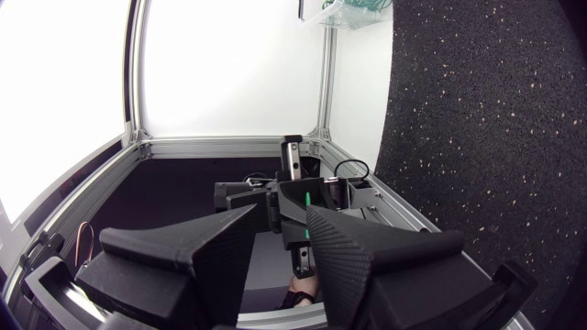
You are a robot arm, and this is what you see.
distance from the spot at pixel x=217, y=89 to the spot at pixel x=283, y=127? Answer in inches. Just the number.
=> 11.9
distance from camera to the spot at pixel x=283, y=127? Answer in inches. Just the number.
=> 32.9
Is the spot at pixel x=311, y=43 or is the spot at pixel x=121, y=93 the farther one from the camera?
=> spot at pixel x=311, y=43
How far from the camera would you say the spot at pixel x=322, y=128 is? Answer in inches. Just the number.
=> 32.5
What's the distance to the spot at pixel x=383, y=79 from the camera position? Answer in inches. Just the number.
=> 18.5
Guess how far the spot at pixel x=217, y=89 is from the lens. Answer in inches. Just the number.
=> 28.5
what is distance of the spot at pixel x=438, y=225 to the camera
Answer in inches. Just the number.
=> 11.8
